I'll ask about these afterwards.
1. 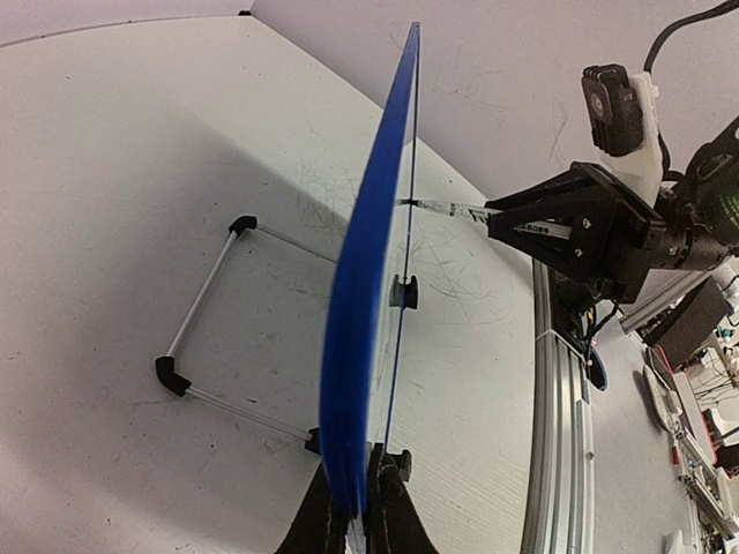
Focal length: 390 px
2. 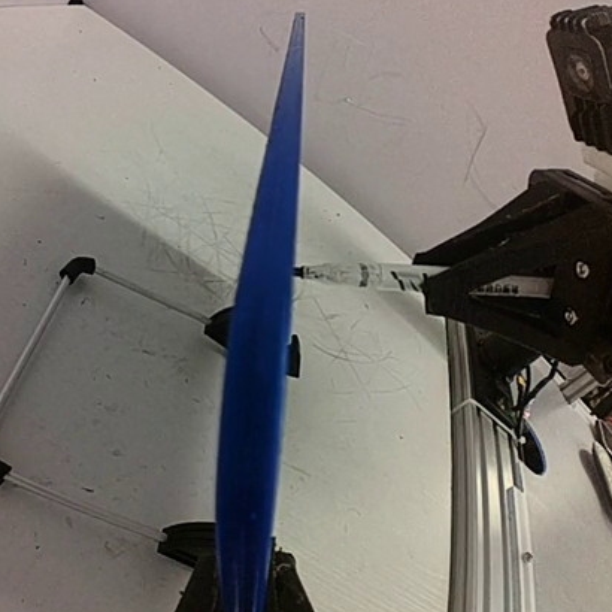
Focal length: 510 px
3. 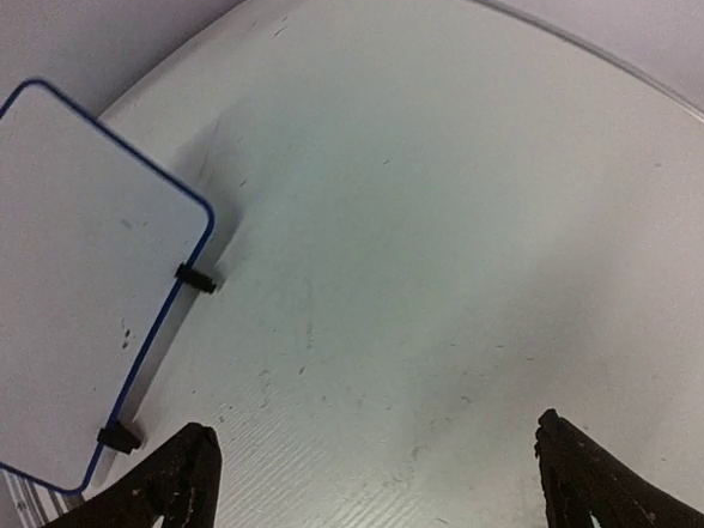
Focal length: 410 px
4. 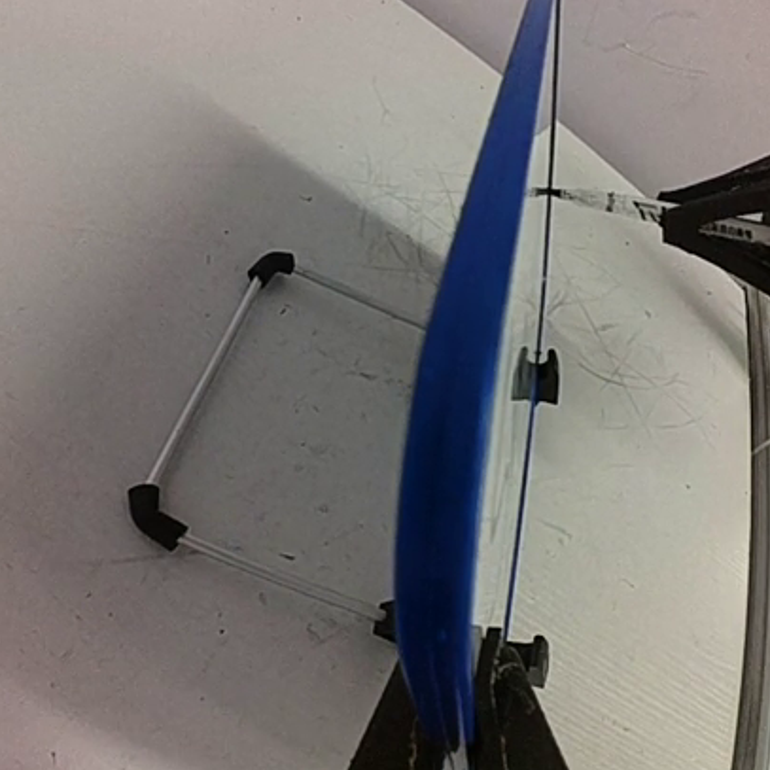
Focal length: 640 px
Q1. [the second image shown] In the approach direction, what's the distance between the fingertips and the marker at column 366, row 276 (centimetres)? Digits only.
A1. 10.8

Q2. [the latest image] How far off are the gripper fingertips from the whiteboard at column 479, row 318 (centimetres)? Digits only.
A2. 6.7

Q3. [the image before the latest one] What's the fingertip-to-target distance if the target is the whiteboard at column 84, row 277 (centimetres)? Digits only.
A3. 27.8

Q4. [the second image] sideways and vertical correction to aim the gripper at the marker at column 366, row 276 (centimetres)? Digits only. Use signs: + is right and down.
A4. 4.2, -2.0

